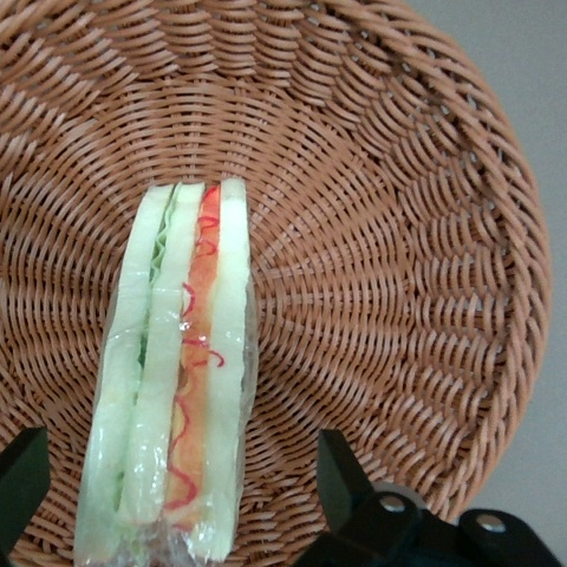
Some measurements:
Horizontal and vertical move so the jaws point at the basket at pixel (406, 213)? Answer in a sentence.
You'd go 104 millimeters to the right and 79 millimeters up.
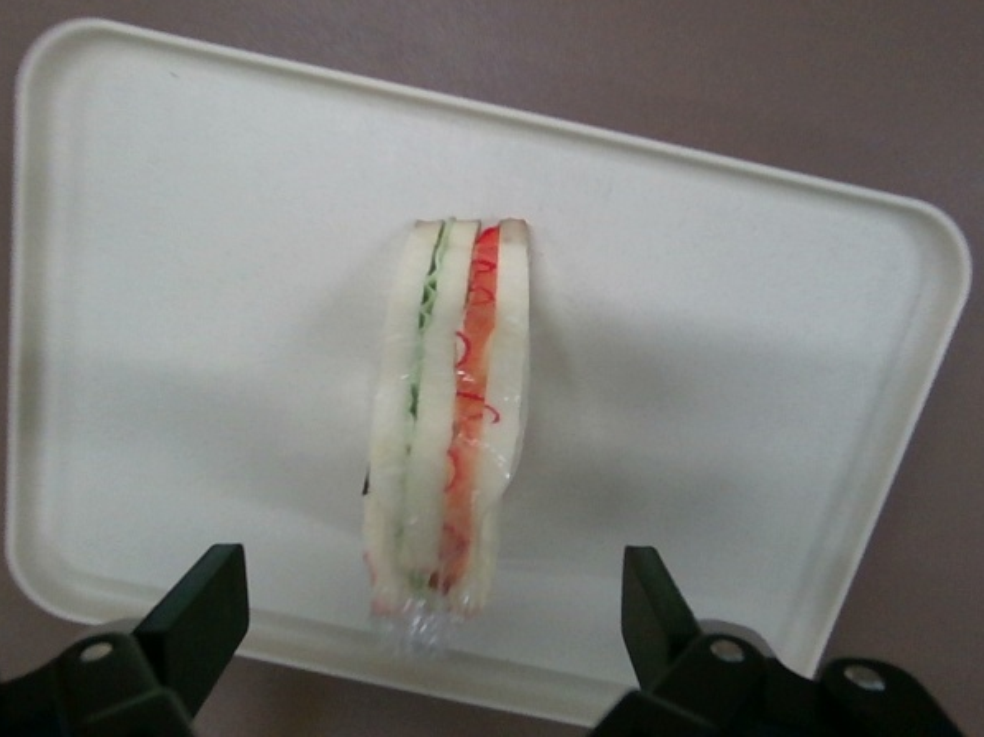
Horizontal and vertical move so the jaws point at the tray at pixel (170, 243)? Answer in a sentence.
You'd go 121 millimeters to the left and 79 millimeters up.
